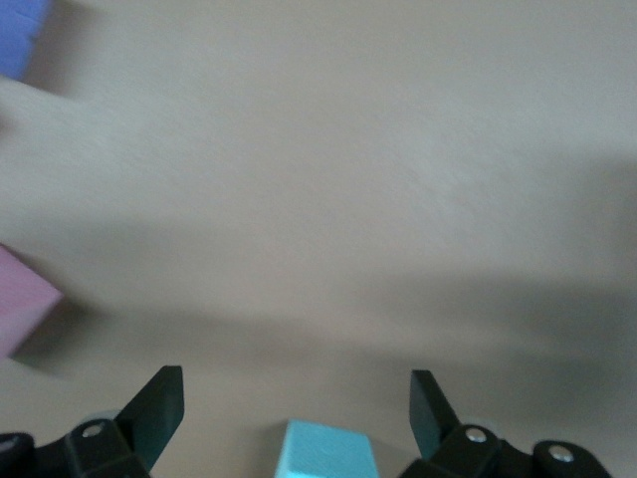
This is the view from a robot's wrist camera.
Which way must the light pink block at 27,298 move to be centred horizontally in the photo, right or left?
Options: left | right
right
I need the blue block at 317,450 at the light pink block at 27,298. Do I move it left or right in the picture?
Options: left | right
left
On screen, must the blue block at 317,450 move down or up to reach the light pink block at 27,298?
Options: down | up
up
